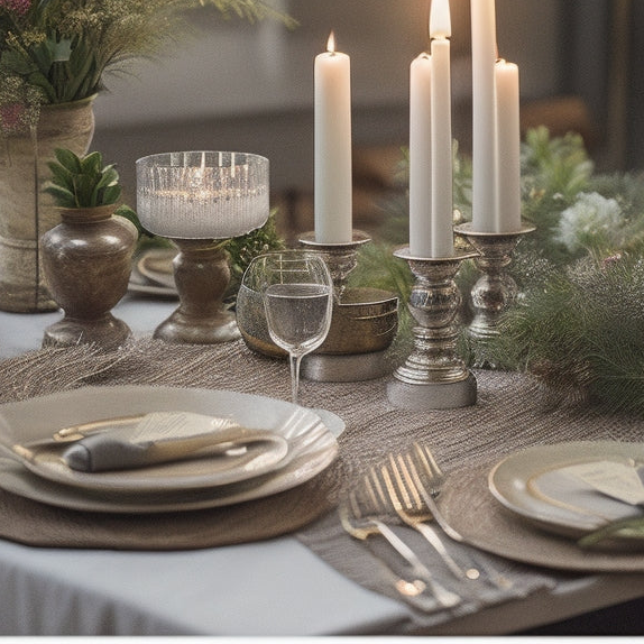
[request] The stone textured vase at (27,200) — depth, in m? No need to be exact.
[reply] 1.98m
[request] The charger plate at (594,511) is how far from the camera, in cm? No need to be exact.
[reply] 136cm
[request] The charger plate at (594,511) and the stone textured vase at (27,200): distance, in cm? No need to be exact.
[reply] 85cm
